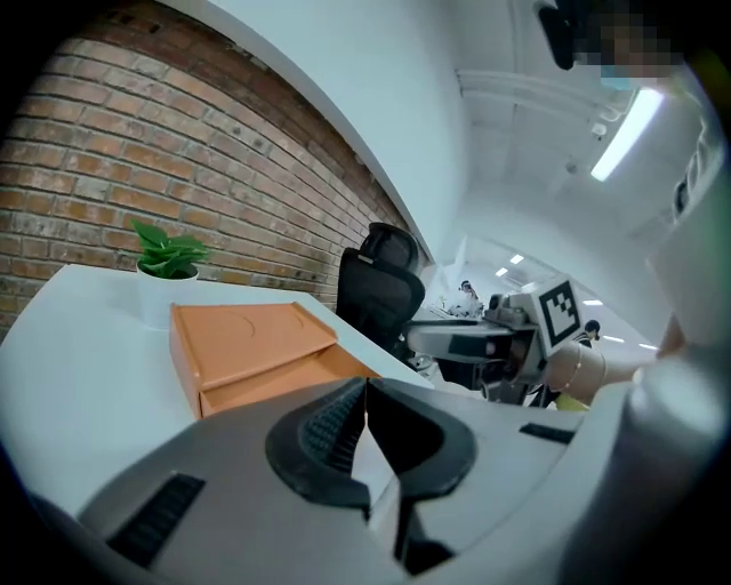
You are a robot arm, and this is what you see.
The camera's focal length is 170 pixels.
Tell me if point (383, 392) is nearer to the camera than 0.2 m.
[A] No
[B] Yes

B

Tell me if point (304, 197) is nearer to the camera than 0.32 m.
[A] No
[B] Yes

A

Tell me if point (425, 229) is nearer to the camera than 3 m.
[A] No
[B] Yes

B

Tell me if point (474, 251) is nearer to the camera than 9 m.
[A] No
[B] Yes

B

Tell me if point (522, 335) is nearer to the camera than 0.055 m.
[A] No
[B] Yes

A

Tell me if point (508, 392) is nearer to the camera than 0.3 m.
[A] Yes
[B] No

A

